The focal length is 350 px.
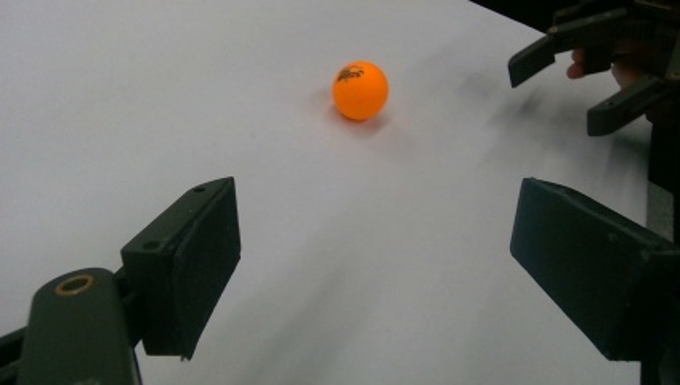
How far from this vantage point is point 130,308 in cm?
6.4

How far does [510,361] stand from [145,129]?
24.1 cm

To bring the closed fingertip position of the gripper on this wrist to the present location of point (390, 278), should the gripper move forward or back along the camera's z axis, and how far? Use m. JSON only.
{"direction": "forward", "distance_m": 0.070}

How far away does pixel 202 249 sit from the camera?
0.08m

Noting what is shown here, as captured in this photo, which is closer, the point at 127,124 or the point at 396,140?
the point at 127,124

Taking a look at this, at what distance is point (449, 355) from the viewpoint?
0.16 m

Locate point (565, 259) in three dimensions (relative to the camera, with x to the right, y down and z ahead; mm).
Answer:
(53, 16, 82)

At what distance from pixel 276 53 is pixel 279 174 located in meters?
0.14

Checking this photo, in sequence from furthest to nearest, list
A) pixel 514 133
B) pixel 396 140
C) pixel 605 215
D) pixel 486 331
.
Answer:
pixel 514 133 → pixel 396 140 → pixel 486 331 → pixel 605 215

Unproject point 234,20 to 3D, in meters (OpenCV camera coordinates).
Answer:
(-0.096, -0.158, 0.316)

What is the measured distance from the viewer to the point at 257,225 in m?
0.19

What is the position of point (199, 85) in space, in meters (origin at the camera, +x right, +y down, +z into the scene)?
(-0.101, -0.077, 0.250)

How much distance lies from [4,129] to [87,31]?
0.11m

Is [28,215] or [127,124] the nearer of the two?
[28,215]

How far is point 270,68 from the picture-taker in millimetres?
280

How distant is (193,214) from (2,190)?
0.541 ft

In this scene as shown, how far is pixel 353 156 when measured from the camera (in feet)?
0.77

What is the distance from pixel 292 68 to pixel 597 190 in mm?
256

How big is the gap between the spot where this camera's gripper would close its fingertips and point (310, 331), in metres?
0.08

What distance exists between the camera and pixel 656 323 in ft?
0.22

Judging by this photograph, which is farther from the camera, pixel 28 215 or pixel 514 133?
pixel 514 133

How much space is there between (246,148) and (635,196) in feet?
0.96

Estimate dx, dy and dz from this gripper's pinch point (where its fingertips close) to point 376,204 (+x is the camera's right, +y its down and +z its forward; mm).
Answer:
(12, 5, 100)

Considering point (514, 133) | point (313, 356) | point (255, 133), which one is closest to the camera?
point (313, 356)

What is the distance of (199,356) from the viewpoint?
0.469 feet

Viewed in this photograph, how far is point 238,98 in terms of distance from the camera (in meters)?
0.25

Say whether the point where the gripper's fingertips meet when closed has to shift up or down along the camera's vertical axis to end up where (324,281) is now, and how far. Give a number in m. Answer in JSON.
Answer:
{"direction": "down", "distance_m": 0.042}
